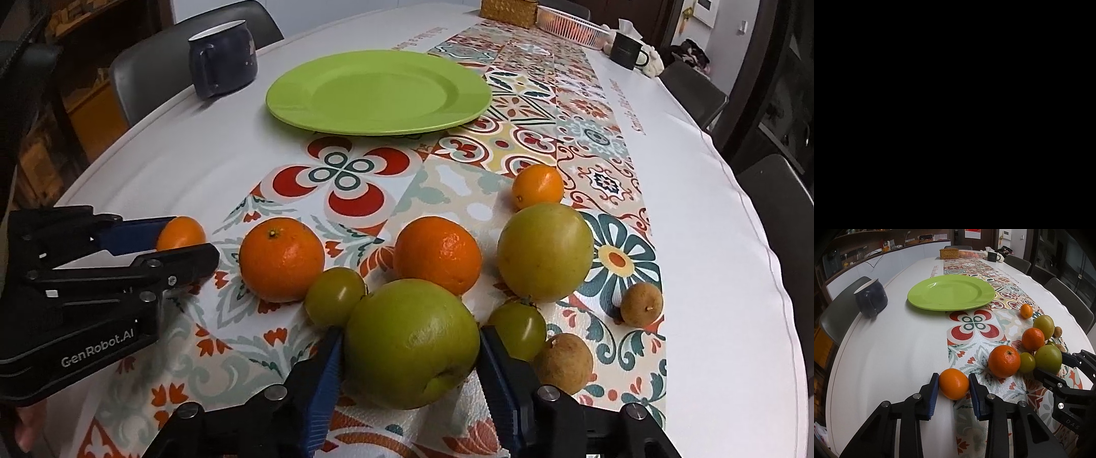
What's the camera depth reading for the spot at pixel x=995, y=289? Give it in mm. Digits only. 281
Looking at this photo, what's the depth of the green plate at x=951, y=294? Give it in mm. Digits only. 245
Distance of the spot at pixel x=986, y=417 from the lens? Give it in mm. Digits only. 62
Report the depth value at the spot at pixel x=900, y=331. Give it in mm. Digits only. 183
